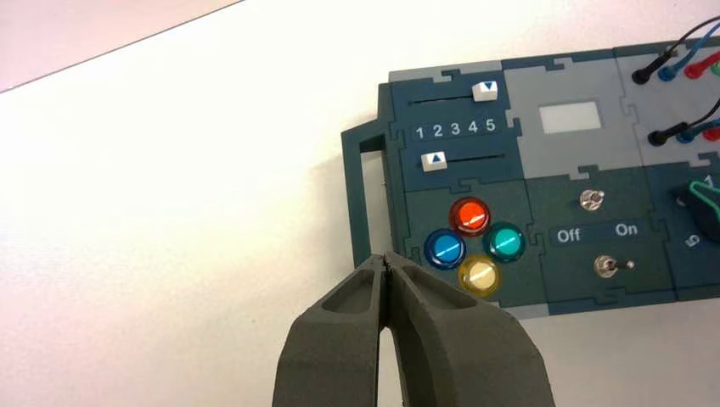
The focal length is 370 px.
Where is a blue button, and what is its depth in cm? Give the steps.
Location: (443, 248)
Opposite edges: (428, 237), (461, 261)
Span in pixels = √((461 - 428)² + (261 - 237)²) = 41 px
Real span ≈ 3.1 cm
Depth = focal length × real span / span in pixels = 370 × 3.1 / 41 = 28.0 cm
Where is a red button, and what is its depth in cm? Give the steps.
Location: (470, 216)
Opposite edges: (451, 211), (488, 220)
Span in pixels = √((488 - 451)² + (220 - 211)²) = 38 px
Real span ≈ 3.0 cm
Depth = focal length × real span / span in pixels = 370 × 3.0 / 38 = 29.2 cm
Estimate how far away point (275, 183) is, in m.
0.393
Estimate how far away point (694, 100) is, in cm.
31.1
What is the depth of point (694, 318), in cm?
35.8
